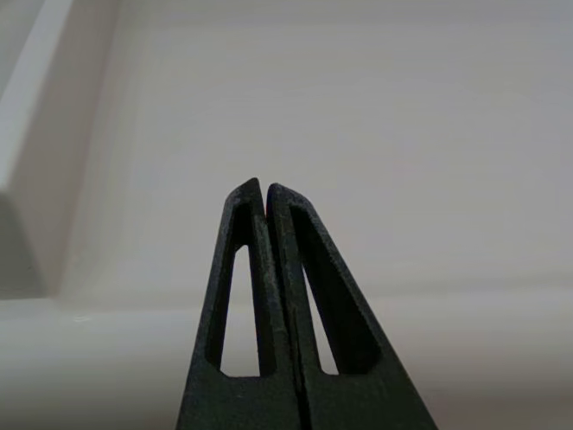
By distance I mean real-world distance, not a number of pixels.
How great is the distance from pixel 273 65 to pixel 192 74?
0.050 m

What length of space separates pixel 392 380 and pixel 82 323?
0.458ft

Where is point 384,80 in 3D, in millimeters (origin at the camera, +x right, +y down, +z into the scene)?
(56, -79, 334)

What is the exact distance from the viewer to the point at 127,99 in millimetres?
305

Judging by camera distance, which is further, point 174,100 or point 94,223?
point 174,100

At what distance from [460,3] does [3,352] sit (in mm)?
377

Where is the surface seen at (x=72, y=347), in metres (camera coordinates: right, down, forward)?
(-0.073, 0.045, 0.183)

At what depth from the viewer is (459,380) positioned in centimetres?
20.0

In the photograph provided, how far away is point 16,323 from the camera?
7.35 inches

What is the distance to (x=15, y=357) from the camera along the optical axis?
7.06 inches

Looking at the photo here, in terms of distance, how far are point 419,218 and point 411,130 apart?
6.6 centimetres

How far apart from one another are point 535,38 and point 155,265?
0.298 meters

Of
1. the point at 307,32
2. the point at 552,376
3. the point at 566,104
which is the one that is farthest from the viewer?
the point at 307,32

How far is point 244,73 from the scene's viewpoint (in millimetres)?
331

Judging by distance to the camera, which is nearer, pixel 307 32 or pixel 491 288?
pixel 491 288

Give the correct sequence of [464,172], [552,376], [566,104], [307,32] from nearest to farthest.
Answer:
1. [552,376]
2. [464,172]
3. [566,104]
4. [307,32]

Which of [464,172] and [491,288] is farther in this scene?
[464,172]

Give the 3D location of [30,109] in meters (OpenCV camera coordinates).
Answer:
(-0.098, -0.041, 0.205)

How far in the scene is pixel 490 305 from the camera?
0.689 ft

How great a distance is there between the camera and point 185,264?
22.3cm

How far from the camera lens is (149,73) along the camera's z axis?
32.6cm

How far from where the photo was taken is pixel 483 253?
9.47 inches

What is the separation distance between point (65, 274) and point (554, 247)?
202mm
